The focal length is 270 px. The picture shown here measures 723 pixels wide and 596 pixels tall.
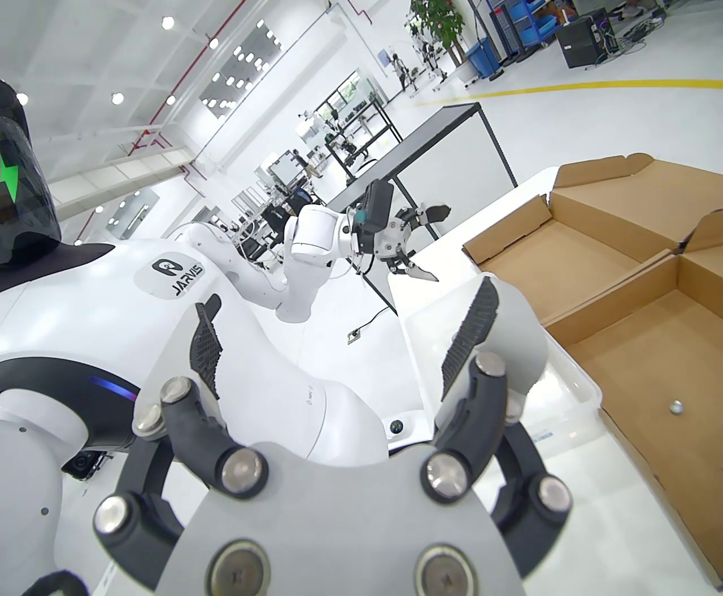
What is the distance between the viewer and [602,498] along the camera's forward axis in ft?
0.915

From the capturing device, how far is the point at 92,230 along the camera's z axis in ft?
17.116

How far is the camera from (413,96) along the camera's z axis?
4494 millimetres

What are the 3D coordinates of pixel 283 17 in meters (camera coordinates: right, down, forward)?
(-1.113, -4.857, 4.495)

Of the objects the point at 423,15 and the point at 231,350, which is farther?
the point at 423,15

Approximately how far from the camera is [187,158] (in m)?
5.774

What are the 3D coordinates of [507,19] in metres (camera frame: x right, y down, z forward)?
(1.942, -3.268, 2.907)

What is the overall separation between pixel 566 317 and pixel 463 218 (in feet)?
2.545

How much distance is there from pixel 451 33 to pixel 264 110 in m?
3.611

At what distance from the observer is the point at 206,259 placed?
41.5cm

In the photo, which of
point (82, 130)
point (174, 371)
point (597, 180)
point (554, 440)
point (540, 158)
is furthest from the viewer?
point (82, 130)

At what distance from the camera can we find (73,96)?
3465mm

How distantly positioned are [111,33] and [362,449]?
5571 mm

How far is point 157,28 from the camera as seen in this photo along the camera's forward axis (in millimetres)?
3658

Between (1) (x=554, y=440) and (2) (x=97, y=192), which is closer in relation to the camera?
(1) (x=554, y=440)

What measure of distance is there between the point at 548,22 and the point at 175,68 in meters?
5.937

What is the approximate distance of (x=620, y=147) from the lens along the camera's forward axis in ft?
5.131

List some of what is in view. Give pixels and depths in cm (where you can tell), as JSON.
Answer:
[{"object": "tray", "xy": [565, 373]}, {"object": "boxes", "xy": [621, 316], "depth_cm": 38.8}]
